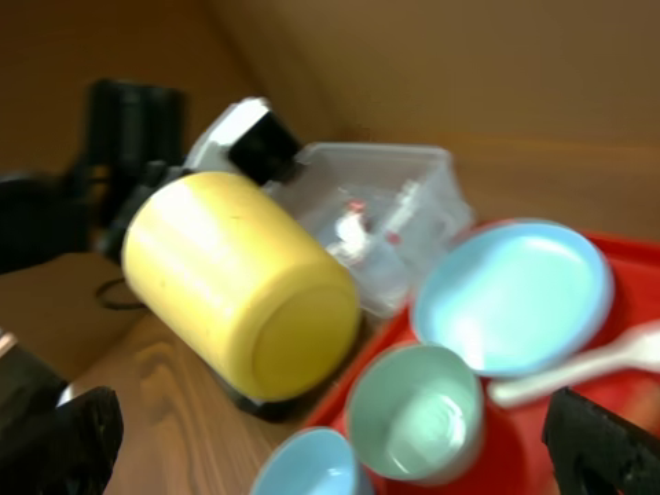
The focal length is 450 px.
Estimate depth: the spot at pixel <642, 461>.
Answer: 6.7cm
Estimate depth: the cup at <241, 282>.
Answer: 14.8cm
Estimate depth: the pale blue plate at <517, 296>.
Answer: 43.7cm
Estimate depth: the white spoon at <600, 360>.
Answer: 34.1cm
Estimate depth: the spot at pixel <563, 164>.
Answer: 53.9cm
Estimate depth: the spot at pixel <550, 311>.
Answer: 40.4cm
